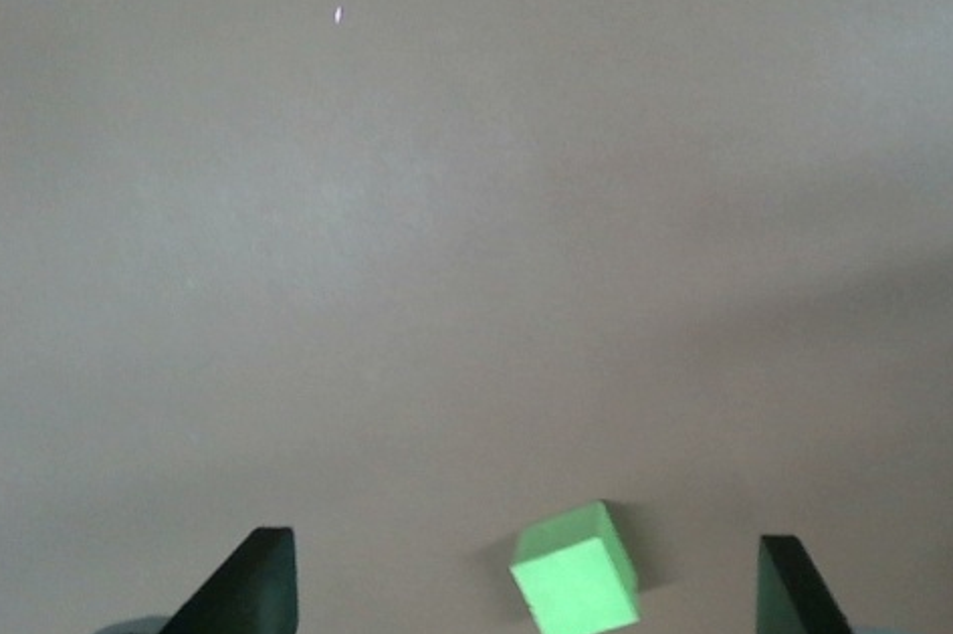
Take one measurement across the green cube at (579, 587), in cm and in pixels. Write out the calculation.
Physical size ≈ 7.8 cm
Edge pixels: (550, 519), (599, 633)
Apparent size = √((599 - 550)² + (633 - 519)²) = 124 px
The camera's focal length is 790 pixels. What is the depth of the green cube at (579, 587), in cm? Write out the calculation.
Depth = focal length × physical size / apparent size = 790 × 7.8 / 124 = 49.7 cm
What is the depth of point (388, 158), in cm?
51.8
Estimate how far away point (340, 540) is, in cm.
55.0
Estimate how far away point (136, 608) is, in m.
0.559
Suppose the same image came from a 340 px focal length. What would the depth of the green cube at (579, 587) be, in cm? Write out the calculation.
Depth = focal length × physical size / apparent size = 340 × 7.8 / 124 = 21.4 cm
